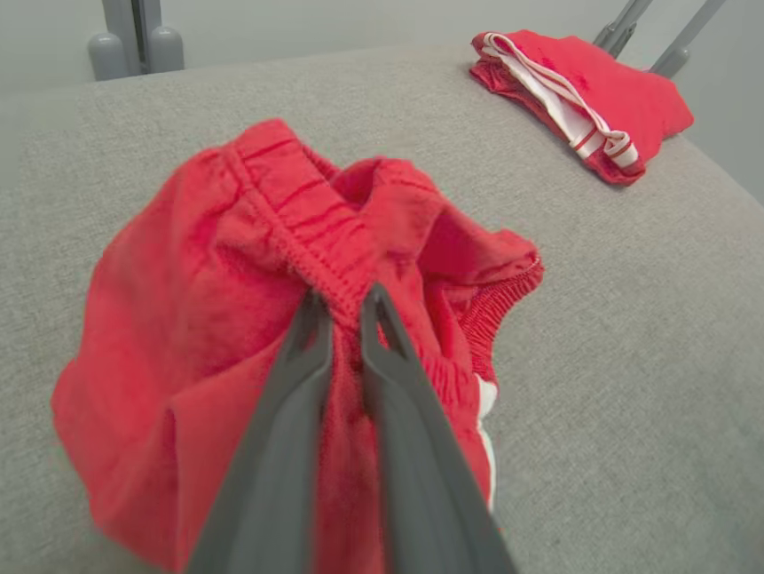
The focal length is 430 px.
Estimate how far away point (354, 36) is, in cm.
66.9
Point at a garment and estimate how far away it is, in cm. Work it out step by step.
Location: (612, 108)
Edge pixels: (513, 33), (658, 147)
Apparent span = √((658 - 513)² + (147 - 33)²) = 184 px
Real span ≈ 15.8 cm
Depth = focal length · real span / apparent span = 430 · 15.8 / 184 = 36.9 cm
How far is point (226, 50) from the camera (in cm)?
58.4
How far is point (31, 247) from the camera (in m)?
0.191
